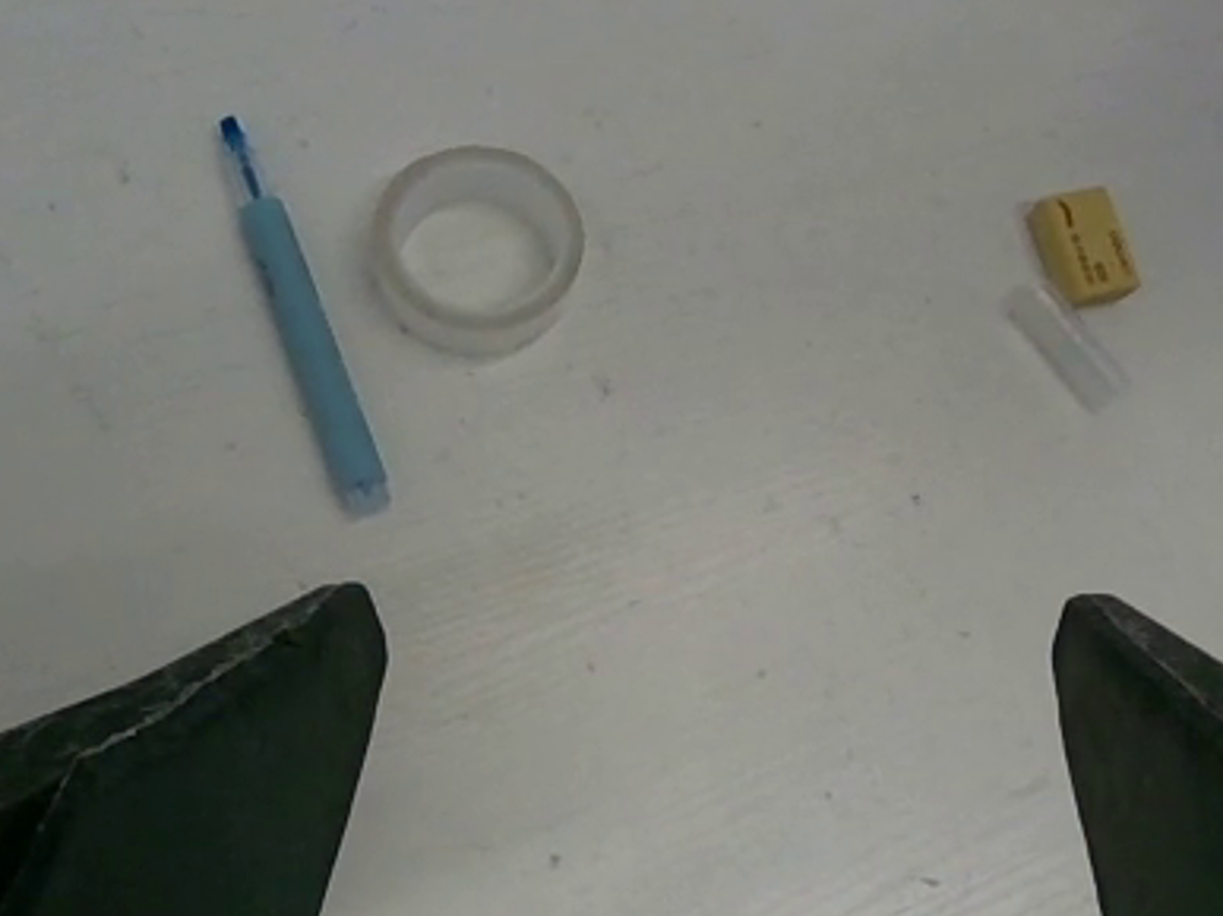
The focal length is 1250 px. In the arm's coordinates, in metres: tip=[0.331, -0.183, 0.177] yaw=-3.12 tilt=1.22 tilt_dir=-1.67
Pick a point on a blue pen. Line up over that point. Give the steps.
Blue pen: pixel (342, 427)
Where the gripper would land: (543, 751)
Gap right in the picture ≈ -0.052 m
Gap up in the picture ≈ 0.072 m
Picture right, in the arm's axes = (cos(yaw), sin(yaw)) = (cos(-3.12), sin(-3.12)) = (-1.000, -0.022)
Picture up, in the arm's axes = (-sin(yaw), cos(yaw)) = (0.022, -1.000)
Move = gap right × picture right + gap up × picture up = -0.052 × (-1.000, -0.022) + 0.072 × (0.022, -1.000) = (0.054, -0.071) m
Goal = tip + move = (0.331, -0.183) + (0.054, -0.071) = (0.385, -0.254) m
Length of the move = √(0.054² + (-0.071)²) = 0.089 m
Already lined up (within 0.02 m)? 0.089 ≥ 0.02, so no
